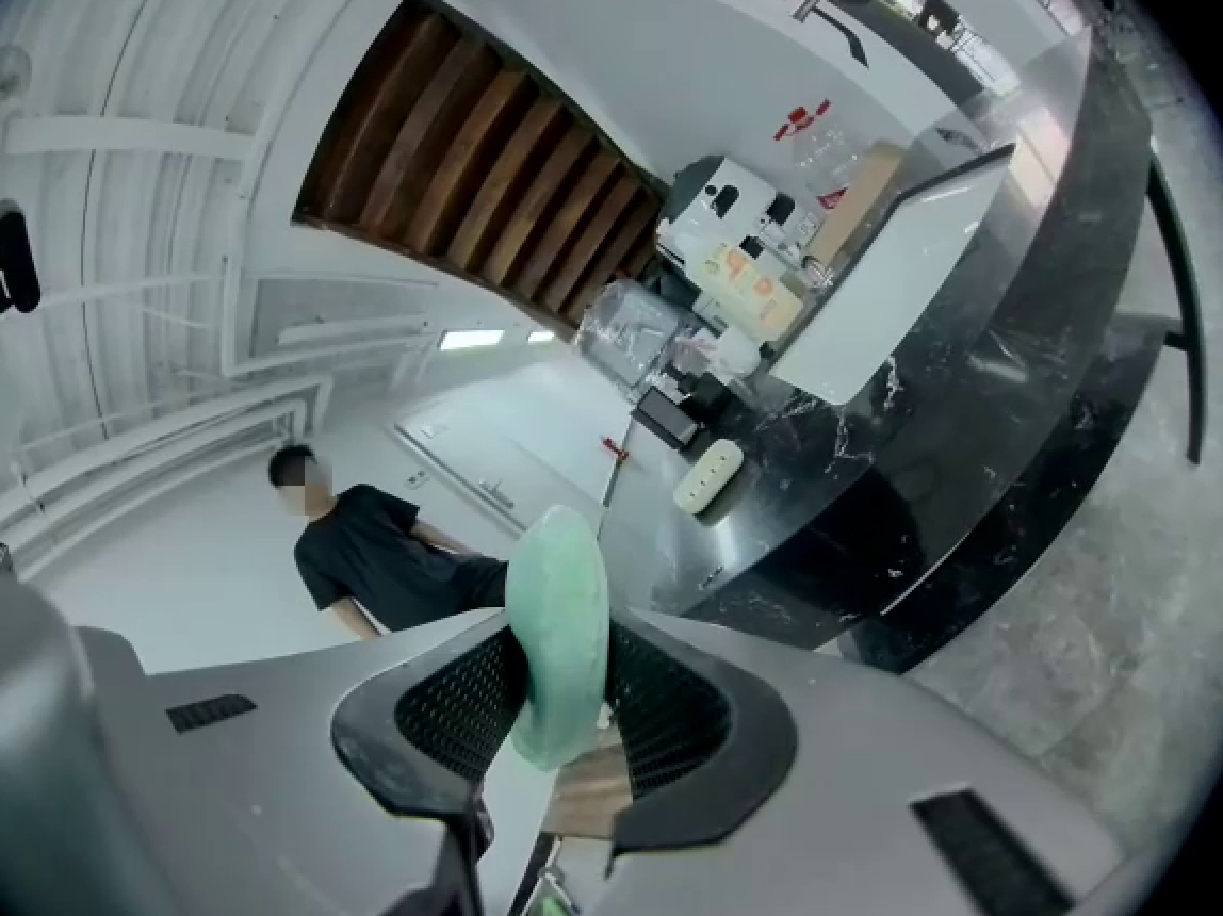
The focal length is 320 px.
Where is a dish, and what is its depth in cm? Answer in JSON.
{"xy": [716, 471], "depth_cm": 36.6}
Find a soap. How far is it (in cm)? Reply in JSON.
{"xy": [561, 627], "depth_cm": 8.5}
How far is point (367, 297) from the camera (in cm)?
178.9
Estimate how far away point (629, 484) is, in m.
3.572
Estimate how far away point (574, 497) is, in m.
2.995
